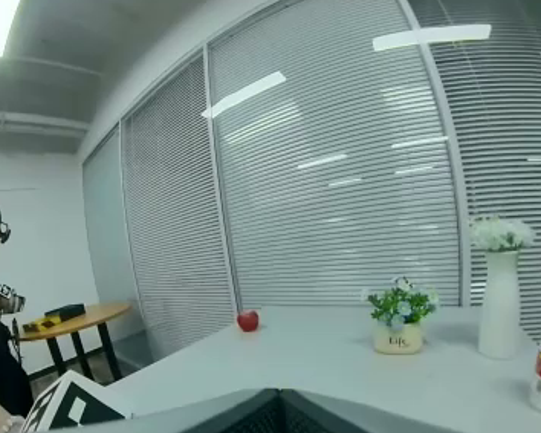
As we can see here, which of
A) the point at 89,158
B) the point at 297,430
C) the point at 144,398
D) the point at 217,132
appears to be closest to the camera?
the point at 297,430

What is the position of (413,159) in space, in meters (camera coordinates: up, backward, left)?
(0.247, -0.844, -0.556)

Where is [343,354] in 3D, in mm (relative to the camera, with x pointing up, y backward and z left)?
(-344, -500, -188)

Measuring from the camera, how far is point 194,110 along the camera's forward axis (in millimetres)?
1500

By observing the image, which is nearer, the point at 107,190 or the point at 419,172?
the point at 419,172

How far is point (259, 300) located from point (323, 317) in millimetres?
441

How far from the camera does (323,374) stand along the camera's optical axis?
0.42 metres

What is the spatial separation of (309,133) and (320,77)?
11.49 inches

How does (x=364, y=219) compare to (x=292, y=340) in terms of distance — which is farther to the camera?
(x=364, y=219)

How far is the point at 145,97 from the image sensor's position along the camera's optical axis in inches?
71.81

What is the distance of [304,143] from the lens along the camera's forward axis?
3.572 ft

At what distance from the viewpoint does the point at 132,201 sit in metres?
1.86

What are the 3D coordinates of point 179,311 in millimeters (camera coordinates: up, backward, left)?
(-657, -1508, 669)

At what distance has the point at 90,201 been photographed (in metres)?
2.41

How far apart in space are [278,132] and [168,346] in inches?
68.68

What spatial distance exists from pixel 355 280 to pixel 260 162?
0.74 metres

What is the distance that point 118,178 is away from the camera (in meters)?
2.01

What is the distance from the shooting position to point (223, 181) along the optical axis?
133.0 centimetres

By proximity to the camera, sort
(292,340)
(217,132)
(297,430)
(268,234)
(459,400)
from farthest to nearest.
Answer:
(217,132) > (268,234) > (292,340) > (459,400) > (297,430)

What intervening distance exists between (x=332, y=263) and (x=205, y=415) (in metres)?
0.98

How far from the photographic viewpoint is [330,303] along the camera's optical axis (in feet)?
3.18

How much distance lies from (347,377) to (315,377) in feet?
0.23

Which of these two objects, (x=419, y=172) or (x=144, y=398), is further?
(x=419, y=172)
